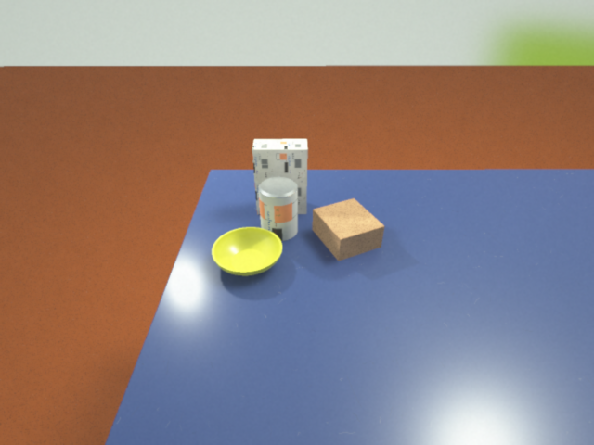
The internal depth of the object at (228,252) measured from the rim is 3 centimetres.
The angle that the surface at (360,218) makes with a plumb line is 90 degrees.
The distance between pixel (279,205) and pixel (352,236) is 14 centimetres.
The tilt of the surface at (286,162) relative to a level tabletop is 90 degrees.
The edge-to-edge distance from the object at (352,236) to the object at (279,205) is 3 centimetres.
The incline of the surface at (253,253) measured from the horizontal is 2 degrees.
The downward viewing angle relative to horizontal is 36 degrees.
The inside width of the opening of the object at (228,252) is 12 centimetres.
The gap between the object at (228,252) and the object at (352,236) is 9 centimetres.
